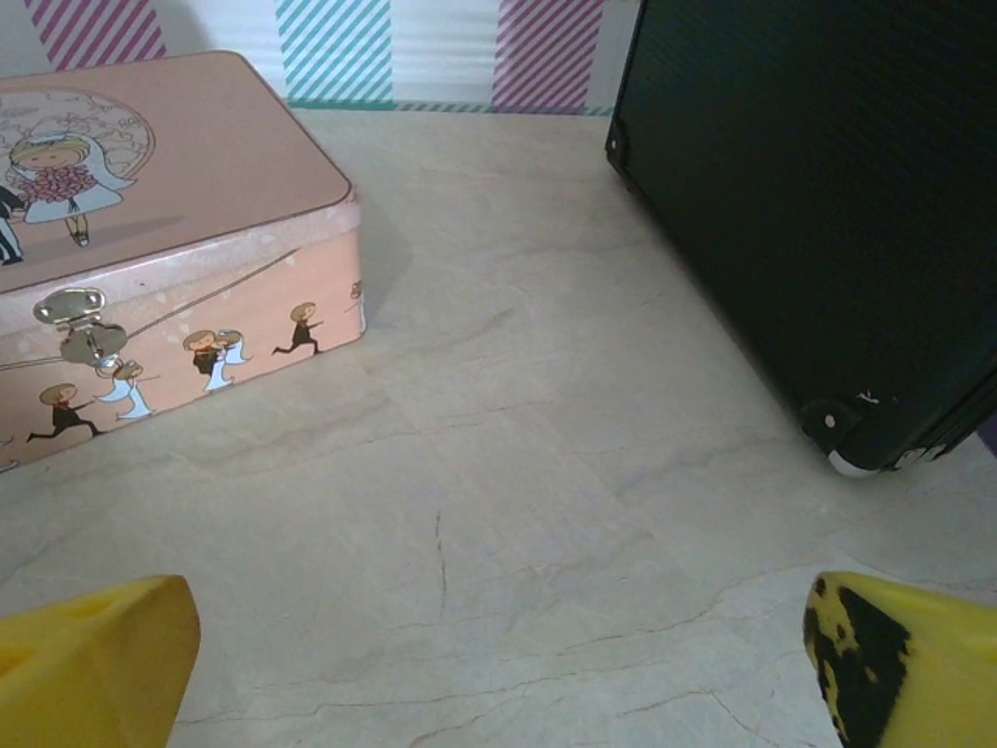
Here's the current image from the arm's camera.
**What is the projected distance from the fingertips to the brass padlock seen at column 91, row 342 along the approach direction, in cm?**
15.5

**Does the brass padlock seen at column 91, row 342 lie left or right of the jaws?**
left

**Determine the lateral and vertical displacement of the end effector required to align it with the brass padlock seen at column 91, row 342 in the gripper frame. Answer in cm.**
left 16.2, down 2.2

